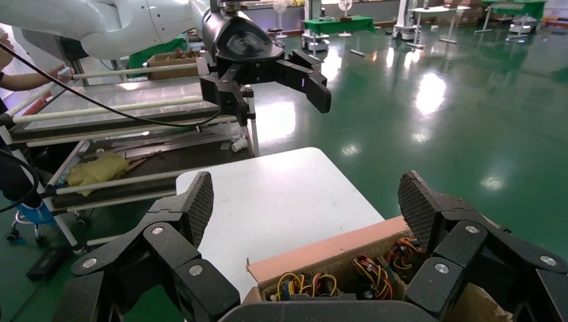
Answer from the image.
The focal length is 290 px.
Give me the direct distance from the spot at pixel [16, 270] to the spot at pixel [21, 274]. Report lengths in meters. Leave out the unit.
0.05

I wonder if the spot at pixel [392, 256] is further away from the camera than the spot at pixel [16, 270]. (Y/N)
N.

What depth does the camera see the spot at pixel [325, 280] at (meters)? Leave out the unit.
0.41

